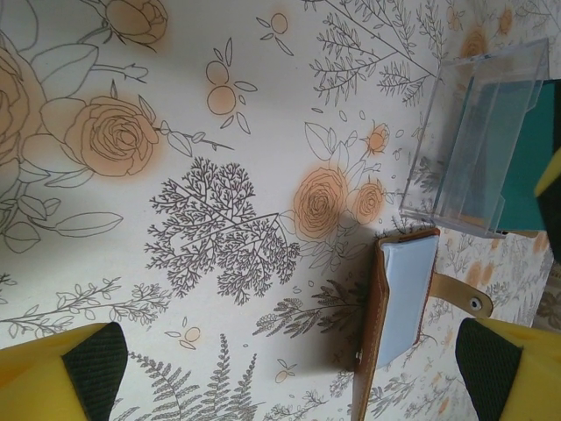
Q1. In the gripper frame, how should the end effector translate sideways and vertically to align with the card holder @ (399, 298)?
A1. Shift 8.1 cm right and 9.1 cm down.

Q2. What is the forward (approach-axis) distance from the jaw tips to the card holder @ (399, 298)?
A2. Approx. 12.3 cm.

